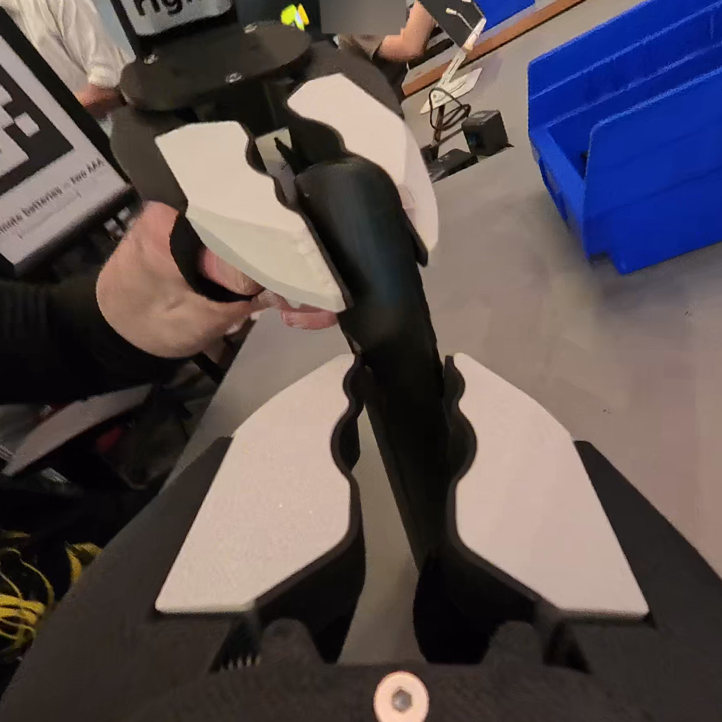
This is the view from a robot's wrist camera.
<question>For my depth test, please say which of the spot at pixel [568, 619] and the spot at pixel [213, 45] is the farther object.</question>
<answer>spot at pixel [213, 45]</answer>
<question>The spot at pixel [168, 342] — depth (mm)? Number only.</question>
<answer>319</answer>
<question>please estimate depth for the spot at pixel [599, 433]
Give it in mm. Number only.</question>
<answer>209</answer>
<question>Okay, how far behind the spot at pixel [401, 458] does the spot at pixel [82, 299] sit (mm)? Number only.</question>
<answer>205</answer>
<question>Compute the depth of the spot at pixel [447, 603] in camera coordinates. Give it in mm. Number only.</question>
<answer>178</answer>
